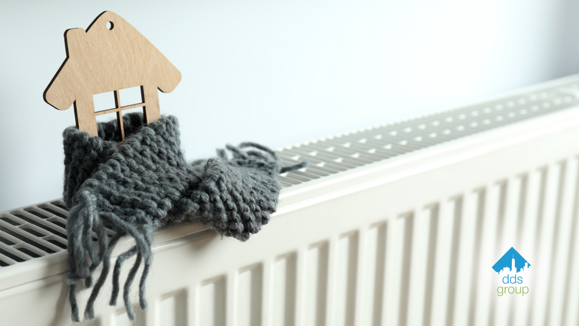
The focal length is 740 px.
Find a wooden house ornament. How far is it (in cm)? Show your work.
Pixel: (109, 71)
Opposite edges: (50, 81), (171, 63)
Size in the image = sqrt((171 - 50)^2 + (81 - 63)^2) = 122 px
Real size ≈ 8.6 cm
Distance from the camera = focal length * real size / size in the image = 740 * 8.6 / 122 = 52.2 cm
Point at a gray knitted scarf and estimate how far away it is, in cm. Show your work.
Pixel: (154, 196)
Opposite edges: (68, 219), (304, 162)
Size in the image = sqrt((304 - 68)^2 + (219 - 162)^2) = 243 px
Real size ≈ 17.0 cm
Distance from the camera = focal length * real size / size in the image = 740 * 17.0 / 243 = 51.8 cm
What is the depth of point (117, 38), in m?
0.526
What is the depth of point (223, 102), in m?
0.762
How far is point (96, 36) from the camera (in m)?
0.515
